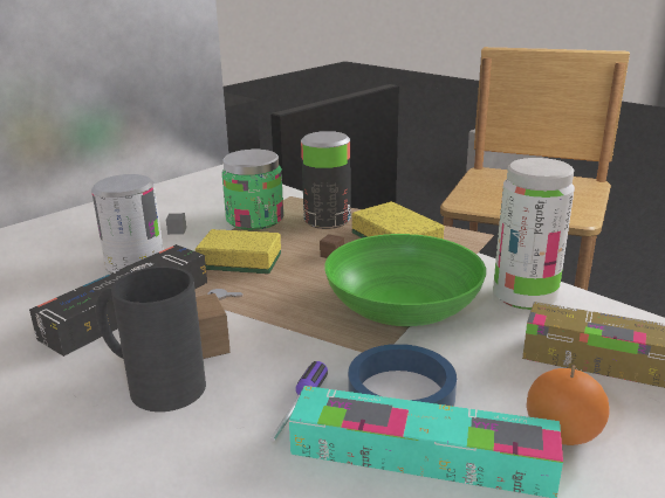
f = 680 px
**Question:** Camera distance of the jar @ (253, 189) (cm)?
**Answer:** I'd say 92.0 cm.

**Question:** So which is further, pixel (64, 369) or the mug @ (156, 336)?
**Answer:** Pixel (64, 369) is more distant.

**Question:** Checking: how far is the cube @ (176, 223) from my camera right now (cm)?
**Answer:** Looks like 93.5 cm.

